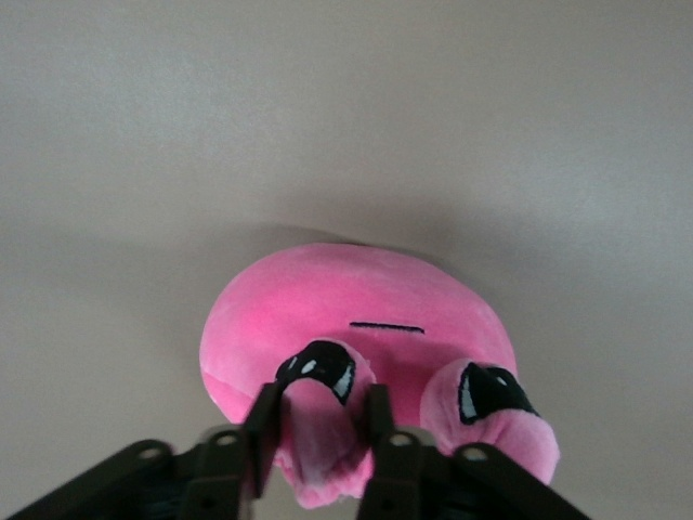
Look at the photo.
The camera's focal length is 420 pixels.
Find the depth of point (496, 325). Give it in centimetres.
Maybe 22.5 centimetres.
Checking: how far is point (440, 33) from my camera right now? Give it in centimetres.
Roughly 28.3 centimetres.
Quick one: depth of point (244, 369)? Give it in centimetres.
It's 20.9 centimetres away.
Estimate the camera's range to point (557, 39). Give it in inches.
Point (557, 39) sits about 11.4 inches away.
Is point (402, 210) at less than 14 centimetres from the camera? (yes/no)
No.
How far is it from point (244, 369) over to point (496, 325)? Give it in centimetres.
Somewhere around 13.4 centimetres.
